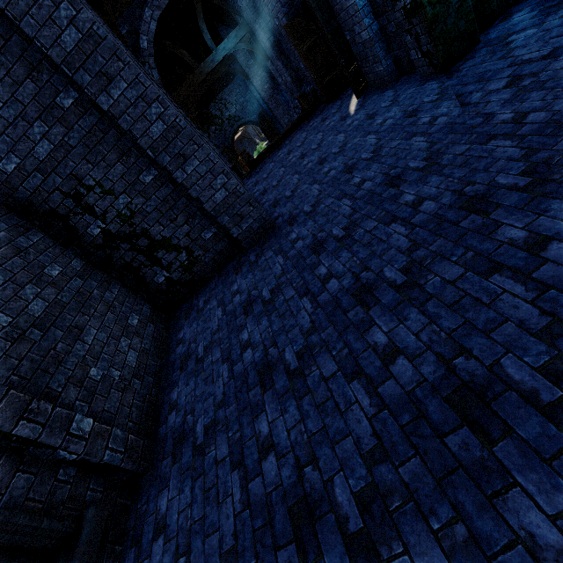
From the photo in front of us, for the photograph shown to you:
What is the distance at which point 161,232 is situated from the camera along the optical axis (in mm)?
5875

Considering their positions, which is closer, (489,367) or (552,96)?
(489,367)

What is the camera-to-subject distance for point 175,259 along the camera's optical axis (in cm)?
621

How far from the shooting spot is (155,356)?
210 inches

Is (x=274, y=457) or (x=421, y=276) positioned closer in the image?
(x=274, y=457)

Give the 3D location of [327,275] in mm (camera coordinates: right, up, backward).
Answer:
(631, 78, -3846)

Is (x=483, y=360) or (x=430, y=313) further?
(x=430, y=313)

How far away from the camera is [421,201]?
11.7 ft

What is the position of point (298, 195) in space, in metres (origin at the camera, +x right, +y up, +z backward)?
(0.39, 1.95, -6.40)

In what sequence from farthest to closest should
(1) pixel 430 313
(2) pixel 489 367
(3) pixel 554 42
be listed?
(3) pixel 554 42 > (1) pixel 430 313 > (2) pixel 489 367

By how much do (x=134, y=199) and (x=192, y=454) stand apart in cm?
459

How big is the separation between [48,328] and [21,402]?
123cm

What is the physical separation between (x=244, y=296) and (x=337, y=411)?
9.47 feet

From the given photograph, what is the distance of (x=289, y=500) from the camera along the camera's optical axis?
7.50 ft

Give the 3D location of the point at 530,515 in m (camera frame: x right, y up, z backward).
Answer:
(1.30, -1.22, -1.47)

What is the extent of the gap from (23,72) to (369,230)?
18.8 ft

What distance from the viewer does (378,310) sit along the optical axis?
2922 mm

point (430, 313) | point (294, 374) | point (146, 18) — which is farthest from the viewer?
point (146, 18)

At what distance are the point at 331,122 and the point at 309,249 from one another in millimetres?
5824

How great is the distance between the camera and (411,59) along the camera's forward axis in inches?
251

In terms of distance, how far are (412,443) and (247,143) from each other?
4887cm

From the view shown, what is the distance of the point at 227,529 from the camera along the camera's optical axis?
2477 millimetres

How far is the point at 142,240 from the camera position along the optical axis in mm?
5855
